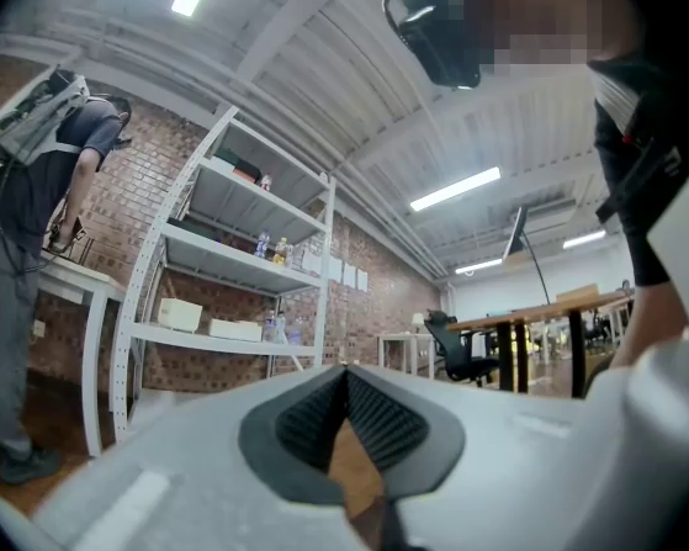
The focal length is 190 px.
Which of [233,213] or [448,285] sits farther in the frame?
[448,285]

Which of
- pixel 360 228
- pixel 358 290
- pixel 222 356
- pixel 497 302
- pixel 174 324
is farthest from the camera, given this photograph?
pixel 497 302

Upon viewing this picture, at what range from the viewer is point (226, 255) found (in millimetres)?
727

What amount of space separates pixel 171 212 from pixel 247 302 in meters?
0.864

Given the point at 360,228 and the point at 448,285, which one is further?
the point at 448,285

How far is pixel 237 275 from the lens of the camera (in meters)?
1.097

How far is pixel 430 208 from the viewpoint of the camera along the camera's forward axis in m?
2.955

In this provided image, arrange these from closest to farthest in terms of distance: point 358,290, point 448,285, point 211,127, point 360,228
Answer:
point 211,127 < point 358,290 < point 360,228 < point 448,285

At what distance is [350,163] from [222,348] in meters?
2.148

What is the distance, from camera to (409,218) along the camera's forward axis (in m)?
3.100

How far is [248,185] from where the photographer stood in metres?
0.854

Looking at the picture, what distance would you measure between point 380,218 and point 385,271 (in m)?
0.813

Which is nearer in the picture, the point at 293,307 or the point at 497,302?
the point at 293,307

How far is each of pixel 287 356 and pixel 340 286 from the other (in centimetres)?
95.4

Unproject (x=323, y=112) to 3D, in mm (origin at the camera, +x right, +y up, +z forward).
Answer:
(-200, 1747, 1605)

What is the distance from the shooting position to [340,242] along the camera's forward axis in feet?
7.375

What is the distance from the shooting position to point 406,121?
62.81 inches

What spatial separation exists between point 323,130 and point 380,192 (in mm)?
1185

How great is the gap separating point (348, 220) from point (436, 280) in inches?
127.53

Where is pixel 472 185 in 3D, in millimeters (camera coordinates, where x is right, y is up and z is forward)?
(1482, 1025, 1799)

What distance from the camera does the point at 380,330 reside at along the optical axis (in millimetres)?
2459

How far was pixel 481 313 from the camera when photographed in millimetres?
3877

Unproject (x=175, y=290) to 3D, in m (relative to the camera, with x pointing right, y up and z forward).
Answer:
(-1.093, -0.099, 0.941)
